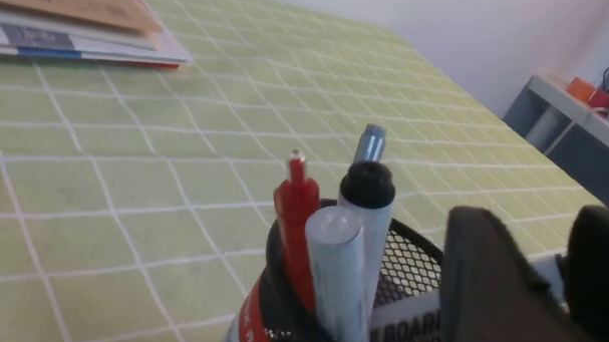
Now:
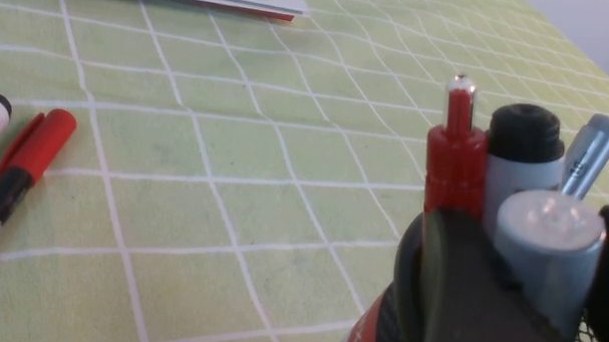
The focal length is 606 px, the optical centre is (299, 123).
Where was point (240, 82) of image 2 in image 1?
[134, 127]
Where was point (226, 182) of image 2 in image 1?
[127, 212]
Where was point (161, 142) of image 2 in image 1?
[66, 185]
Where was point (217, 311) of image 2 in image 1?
[127, 315]
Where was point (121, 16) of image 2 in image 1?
[19, 79]
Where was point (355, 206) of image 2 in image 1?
[242, 220]
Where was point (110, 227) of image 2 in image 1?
[29, 258]
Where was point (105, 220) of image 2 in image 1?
[24, 253]
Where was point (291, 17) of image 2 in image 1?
[176, 65]
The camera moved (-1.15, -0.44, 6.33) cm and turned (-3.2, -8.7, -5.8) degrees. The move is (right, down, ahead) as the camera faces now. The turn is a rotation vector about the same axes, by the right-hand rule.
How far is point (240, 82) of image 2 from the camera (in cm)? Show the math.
Same point in image 1: (134, 127)
Lens distortion: small
Corrected for the turn = (134, 127) rotated by (3.2, 8.7, 5.8) degrees = (231, 82)
Disparity in x = 231 − 240 = -9 px, too small to triangulate
Depth by eye ≈ 35.0 cm
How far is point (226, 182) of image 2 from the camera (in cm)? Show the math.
Same point in image 1: (127, 212)
Lens distortion: small
Corrected for the turn = (127, 212) rotated by (3.2, 8.7, 5.8) degrees = (218, 163)
Disparity in y = 163 − 182 = -19 px
Pixels from centre = 163 − 123 = 40 px
Depth = (focal length × move down − pixels from centre × move ahead) / disparity = (606 × (-0.44) − 40 × 6.33) / (-19) = (-266.64 − 253.2) / (-19) = -519.84 / (-19) = 27.4 cm
